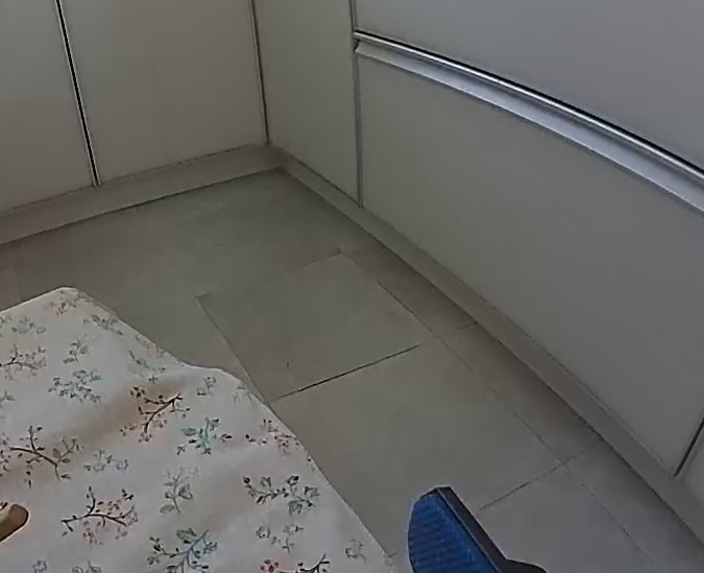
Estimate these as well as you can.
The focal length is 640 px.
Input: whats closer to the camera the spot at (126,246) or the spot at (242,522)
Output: the spot at (242,522)
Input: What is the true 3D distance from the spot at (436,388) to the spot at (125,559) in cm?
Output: 61.1 cm
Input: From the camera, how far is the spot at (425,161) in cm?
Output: 97.8 cm
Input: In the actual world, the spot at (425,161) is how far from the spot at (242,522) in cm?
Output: 68.9 cm
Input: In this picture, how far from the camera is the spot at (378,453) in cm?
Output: 82.2 cm
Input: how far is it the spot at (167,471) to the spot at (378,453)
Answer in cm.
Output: 41.7 cm
